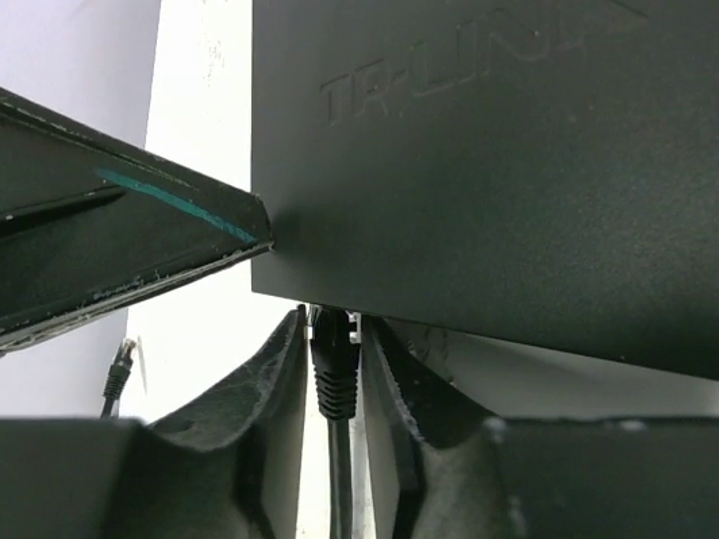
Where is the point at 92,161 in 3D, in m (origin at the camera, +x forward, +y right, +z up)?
(0.118, -0.061, 0.025)

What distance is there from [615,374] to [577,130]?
4.7 centimetres

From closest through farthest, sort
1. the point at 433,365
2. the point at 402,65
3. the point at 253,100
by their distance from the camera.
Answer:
the point at 402,65 → the point at 433,365 → the point at 253,100

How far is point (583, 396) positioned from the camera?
0.102 metres

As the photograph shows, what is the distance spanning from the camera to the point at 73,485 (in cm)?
3.1

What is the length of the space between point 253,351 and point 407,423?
0.513 feet

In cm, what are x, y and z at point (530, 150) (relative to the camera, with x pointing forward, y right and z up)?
(7.9, 2.5, 1.8)

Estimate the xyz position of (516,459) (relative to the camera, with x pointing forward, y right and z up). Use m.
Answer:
(0.033, 0.010, -0.012)

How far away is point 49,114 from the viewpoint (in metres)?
0.113

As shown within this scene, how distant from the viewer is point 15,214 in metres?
0.109

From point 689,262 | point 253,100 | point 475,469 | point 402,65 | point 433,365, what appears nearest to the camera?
point 475,469

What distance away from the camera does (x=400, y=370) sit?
0.326 ft

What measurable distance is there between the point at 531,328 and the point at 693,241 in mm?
25

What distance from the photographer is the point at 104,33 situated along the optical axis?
361 mm

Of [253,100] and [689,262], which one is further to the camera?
[253,100]

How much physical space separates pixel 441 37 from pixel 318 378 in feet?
0.302

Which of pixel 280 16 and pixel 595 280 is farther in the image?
pixel 280 16

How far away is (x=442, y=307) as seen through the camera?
0.095m

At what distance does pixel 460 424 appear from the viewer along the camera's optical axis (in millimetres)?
74

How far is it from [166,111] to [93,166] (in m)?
0.218

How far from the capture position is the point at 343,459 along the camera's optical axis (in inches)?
6.03

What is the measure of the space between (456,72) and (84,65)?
36.4 cm

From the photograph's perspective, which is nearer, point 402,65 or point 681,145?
point 681,145
